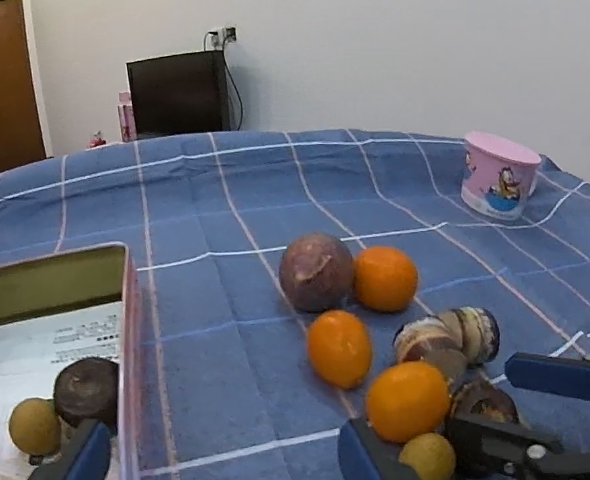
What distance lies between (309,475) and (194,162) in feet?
1.197

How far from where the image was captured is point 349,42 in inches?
50.37

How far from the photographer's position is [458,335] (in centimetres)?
20.0

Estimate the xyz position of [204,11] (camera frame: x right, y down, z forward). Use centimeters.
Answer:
(-37.0, -111.8, 167.6)

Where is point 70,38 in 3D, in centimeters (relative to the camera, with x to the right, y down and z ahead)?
(-172.8, -180.3, 268.9)

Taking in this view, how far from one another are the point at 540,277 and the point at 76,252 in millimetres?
376

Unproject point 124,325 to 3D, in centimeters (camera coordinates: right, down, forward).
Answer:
(-7.5, 3.6, 16.2)

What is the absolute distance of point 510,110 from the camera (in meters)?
0.985

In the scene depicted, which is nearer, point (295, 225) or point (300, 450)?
point (300, 450)

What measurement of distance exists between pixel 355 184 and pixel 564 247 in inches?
10.27

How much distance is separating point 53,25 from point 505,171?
3904 mm

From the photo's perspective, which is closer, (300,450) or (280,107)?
(300,450)

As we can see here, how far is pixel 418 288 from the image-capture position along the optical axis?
286 mm

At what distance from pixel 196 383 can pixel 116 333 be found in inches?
2.67

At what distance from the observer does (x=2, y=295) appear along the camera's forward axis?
218 millimetres

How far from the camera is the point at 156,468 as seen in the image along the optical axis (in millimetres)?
144

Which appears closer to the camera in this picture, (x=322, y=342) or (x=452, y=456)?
(x=452, y=456)

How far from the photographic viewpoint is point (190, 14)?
174.0cm

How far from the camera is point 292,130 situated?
1593mm

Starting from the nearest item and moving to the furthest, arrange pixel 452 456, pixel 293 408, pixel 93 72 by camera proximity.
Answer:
pixel 452 456 → pixel 293 408 → pixel 93 72

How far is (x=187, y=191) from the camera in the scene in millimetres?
420

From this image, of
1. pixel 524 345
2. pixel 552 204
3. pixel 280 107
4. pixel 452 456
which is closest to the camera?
pixel 452 456

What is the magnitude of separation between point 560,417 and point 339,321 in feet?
0.472
